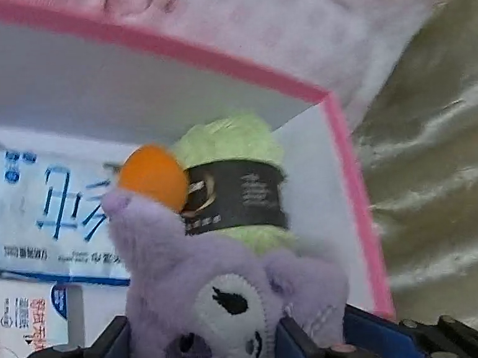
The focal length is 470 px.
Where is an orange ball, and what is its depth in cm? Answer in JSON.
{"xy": [151, 173], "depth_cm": 25.1}
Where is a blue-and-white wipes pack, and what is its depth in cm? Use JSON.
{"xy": [34, 218], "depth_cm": 23.5}
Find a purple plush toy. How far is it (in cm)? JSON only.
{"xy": [203, 300], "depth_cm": 13.0}
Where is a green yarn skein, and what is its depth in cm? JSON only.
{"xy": [241, 134], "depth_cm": 28.2}
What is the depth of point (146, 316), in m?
0.132
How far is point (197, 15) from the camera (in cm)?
28.2
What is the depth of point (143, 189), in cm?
24.8
